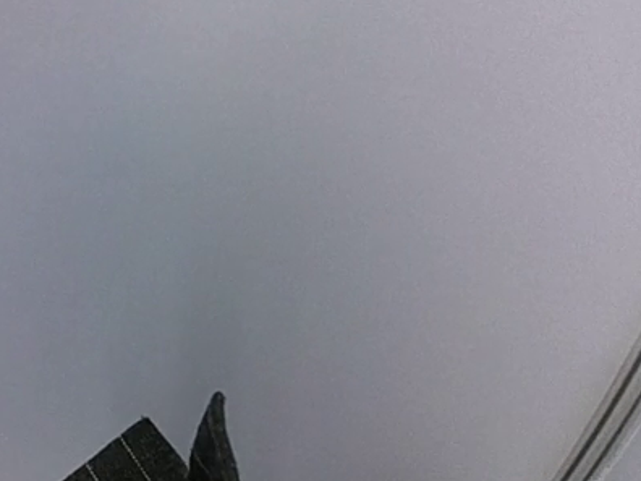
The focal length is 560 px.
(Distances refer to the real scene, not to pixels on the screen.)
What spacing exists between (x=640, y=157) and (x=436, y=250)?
0.617 feet

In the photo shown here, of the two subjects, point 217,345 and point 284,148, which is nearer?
point 284,148

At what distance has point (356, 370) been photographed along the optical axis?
1.438ft

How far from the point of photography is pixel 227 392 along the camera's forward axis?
432mm

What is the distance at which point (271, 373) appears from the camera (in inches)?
16.89

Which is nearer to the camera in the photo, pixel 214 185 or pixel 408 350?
pixel 214 185

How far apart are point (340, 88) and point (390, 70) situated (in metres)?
0.035

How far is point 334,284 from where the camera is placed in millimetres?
404

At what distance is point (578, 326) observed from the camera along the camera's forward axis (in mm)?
456

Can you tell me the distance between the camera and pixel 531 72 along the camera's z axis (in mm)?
359

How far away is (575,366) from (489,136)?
242 millimetres

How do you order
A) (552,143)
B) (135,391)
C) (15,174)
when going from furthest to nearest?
(135,391) > (552,143) > (15,174)

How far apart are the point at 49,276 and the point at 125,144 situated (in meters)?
0.116

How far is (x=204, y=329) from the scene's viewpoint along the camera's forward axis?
405mm

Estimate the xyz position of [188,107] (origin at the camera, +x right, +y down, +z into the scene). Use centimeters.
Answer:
(-8.2, -8.5, 34.0)

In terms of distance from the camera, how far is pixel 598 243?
16.68 inches

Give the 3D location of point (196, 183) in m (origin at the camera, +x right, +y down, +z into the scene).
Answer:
(-0.081, -0.038, 0.361)

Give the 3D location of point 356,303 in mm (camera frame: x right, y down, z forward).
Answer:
(27, 47, 414)

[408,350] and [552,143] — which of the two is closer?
[552,143]

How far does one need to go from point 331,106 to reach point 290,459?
0.305m

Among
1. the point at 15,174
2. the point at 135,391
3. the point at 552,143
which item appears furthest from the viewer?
the point at 135,391

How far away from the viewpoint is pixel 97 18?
0.308 meters

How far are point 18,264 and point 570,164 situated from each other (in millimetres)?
415
